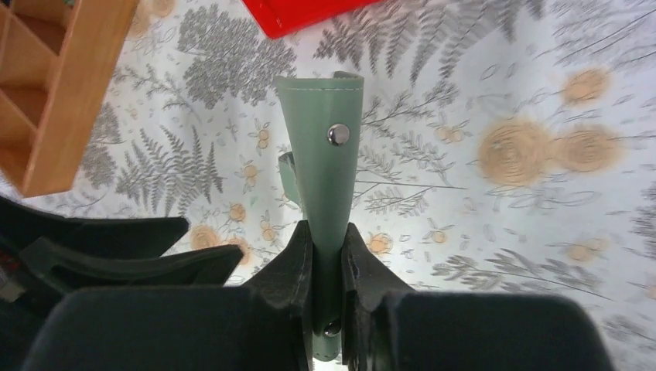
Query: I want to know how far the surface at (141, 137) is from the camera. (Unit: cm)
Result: 35.3
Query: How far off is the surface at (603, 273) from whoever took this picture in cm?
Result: 21.6
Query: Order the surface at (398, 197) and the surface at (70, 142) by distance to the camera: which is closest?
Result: surface at (398, 197)
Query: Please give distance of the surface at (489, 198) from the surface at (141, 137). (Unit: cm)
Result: 34.0
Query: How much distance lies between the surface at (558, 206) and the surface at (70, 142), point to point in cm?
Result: 47.3
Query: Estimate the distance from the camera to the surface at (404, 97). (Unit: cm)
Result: 24.5
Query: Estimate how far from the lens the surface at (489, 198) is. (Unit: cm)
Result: 23.5
